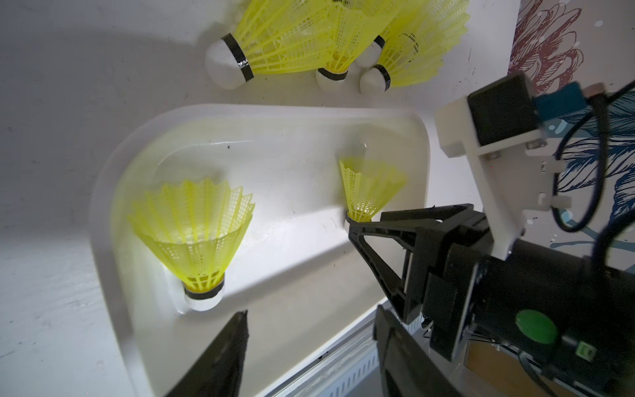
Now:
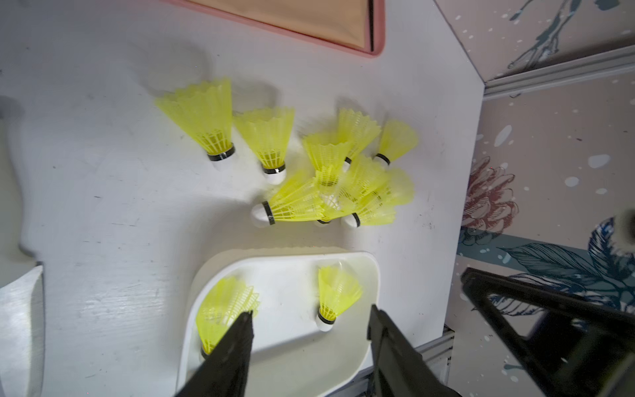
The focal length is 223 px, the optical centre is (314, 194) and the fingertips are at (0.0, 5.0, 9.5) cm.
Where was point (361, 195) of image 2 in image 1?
[389, 31]
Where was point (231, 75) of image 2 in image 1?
out of view
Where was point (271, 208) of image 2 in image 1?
[243, 48]
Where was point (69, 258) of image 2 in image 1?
out of view
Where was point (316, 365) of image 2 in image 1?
[354, 278]
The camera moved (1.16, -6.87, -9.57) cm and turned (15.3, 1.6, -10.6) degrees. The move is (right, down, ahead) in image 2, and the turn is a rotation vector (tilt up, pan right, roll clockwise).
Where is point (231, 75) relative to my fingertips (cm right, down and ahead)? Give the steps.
In image 1: out of view, so can't triangulate
Depth: about 22.8 cm
Right of the camera: about -8.6 cm
Down from the camera: about -11.4 cm
From the fingertips = (right, down, depth) - fingertips = (-8.6, -11.4, 22.8) - (0.0, 5.0, 9.5) = (-8.6, -16.4, 13.3) cm
Between the fingers? no
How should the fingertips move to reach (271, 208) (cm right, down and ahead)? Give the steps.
In image 1: (243, 48)
Lens distortion: small
With the camera's turn undone = (243, 48) rotated by (-15.3, -1.6, 10.6) degrees = (265, 112)
Parallax in y = 112 - 208 = -96 px
Pixels from centre = 112 - 194 = -82 px
Depth = (focal length * move down - pixels from centre * move ahead) / parallax = (223 * (-6.87) - (-82) * (-9.57)) / (-96) = (-1532.01 - 784.74) / (-96) = -2316.75 / (-96) = 24.1 cm
Right of the camera = (x - centre x) * depth / focal length = (271 - 314) * 24.1 / 223 = -4.6 cm
Down from the camera = (y - centre y) * depth / focal length = (208 - 194) * 24.1 / 223 = 1.5 cm
From the fingertips = (right, down, depth) - fingertips = (-4.6, 1.5, 24.1) - (0.0, 5.0, 9.5) = (-4.6, -3.5, 14.6) cm
Between the fingers? no
